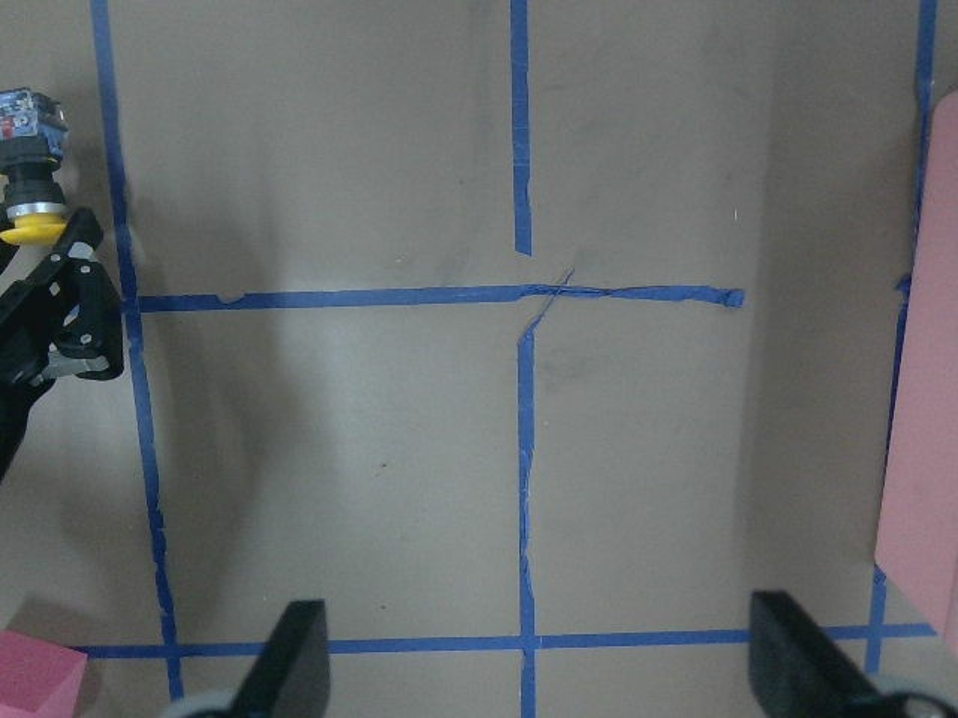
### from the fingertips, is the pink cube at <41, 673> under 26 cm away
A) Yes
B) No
B)

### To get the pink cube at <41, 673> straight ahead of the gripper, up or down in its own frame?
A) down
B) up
A)

